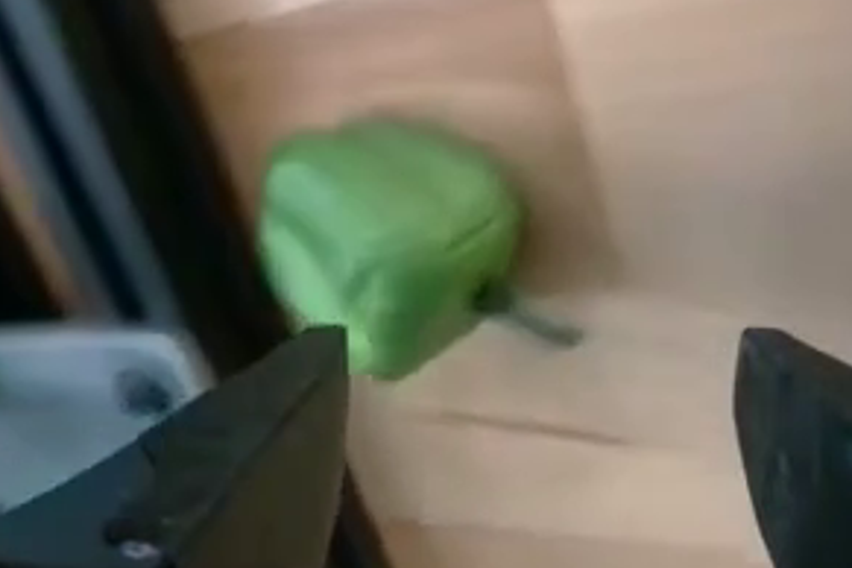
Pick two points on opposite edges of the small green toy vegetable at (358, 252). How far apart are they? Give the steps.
True size ≈ 4.1 cm
Opposite edges: (265, 270), (524, 221)
Apparent size = sqrt((524 - 265)^2 + (270 - 221)^2) = 264 px
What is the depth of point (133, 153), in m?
0.154
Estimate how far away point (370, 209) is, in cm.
13.4
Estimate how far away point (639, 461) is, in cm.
16.0
